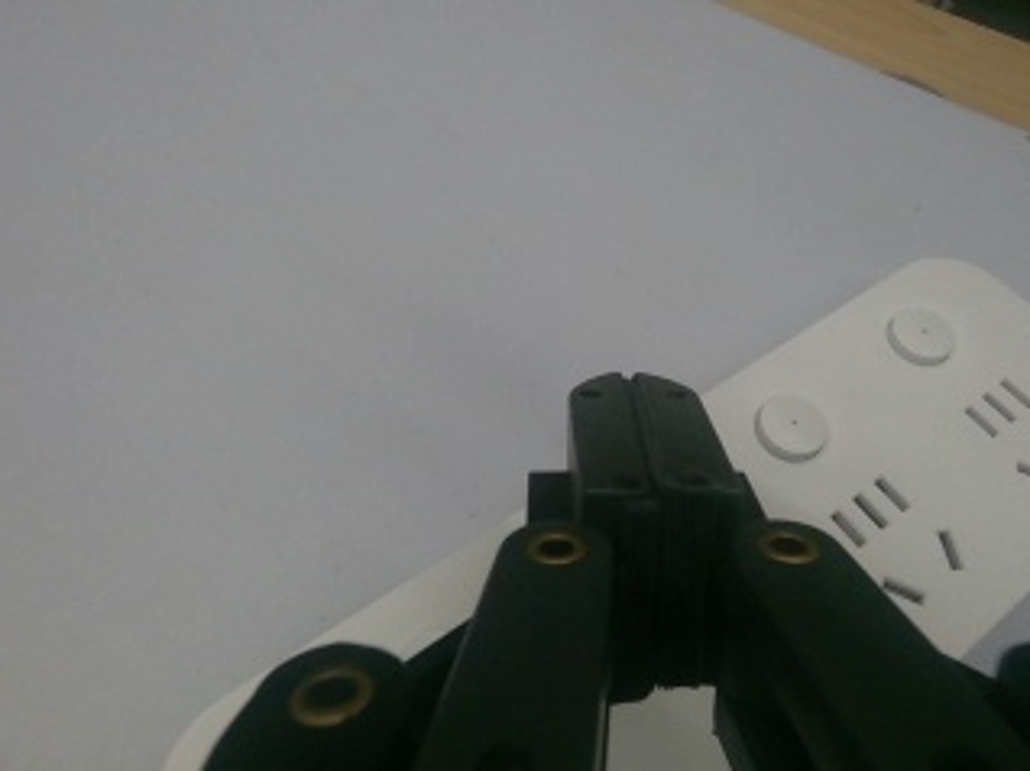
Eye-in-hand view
Q1. Before I pick it up, is the round button seen at (791, 425) wider than 3 centimeters?
A1. no

